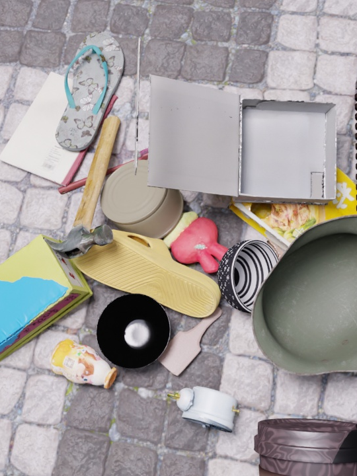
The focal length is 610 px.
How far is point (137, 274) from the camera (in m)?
0.981
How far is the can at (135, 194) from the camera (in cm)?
104.9
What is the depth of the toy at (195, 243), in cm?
105.0
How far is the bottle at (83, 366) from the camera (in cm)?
100.5
